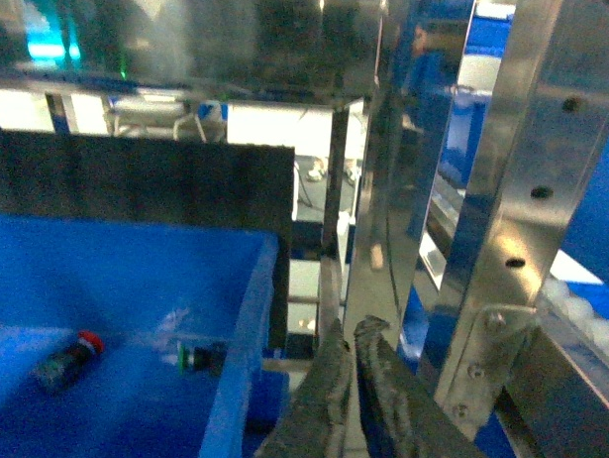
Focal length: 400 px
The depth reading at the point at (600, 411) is 19.9 centimetres.
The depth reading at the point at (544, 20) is 19.3 centimetres.
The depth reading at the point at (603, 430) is 19.5 centimetres.
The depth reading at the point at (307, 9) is 15.9 centimetres.
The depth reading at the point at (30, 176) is 50.1 centimetres.
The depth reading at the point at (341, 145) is 89.4 centimetres.
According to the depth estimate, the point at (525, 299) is 26.9 centimetres from the camera.
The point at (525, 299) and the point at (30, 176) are 55.7 centimetres apart.
